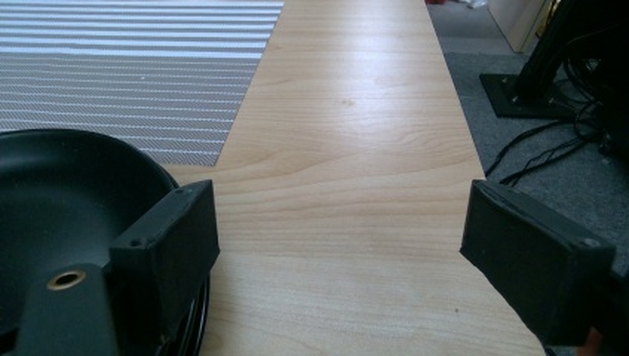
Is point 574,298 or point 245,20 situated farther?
point 245,20

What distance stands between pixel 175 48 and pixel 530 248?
0.378 meters

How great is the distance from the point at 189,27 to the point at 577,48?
1.281 metres

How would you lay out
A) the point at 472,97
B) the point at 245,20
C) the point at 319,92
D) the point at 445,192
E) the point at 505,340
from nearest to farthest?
the point at 505,340
the point at 445,192
the point at 319,92
the point at 245,20
the point at 472,97

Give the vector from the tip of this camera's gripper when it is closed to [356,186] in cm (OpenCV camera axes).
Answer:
(2.0, -0.3, 10.6)

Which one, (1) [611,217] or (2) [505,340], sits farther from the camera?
(1) [611,217]

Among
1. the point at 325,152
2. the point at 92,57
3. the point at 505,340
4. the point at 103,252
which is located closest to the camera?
the point at 505,340

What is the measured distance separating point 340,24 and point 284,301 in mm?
325

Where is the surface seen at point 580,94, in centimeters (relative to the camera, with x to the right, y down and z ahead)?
(105.1, -33.3, 125.3)

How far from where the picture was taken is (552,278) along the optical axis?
65mm

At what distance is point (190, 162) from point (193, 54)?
0.533 feet

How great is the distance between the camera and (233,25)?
38.1cm

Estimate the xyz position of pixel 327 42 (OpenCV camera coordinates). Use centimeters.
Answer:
(1.5, -14.9, 34.9)

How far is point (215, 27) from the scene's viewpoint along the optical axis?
1.248ft

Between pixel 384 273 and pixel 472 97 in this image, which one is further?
pixel 472 97

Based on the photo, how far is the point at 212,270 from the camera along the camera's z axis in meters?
0.182

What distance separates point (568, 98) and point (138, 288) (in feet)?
5.280

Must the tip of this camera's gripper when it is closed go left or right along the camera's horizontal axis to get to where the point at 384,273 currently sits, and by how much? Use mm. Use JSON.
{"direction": "right", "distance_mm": 31}

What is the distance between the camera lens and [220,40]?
35.8 centimetres

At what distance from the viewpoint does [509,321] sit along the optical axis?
15.9 cm

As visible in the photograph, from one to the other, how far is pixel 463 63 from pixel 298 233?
159.6 centimetres

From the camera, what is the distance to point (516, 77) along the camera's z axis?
1322mm

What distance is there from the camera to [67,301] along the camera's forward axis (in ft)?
0.182

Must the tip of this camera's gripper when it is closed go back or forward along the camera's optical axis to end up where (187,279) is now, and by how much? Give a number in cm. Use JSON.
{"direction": "back", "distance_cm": 3.4}

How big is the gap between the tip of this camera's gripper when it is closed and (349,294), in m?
0.080

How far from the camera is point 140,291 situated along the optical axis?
0.217 feet

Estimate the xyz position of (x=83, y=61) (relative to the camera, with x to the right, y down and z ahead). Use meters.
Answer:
(-0.243, -0.125, 0.339)
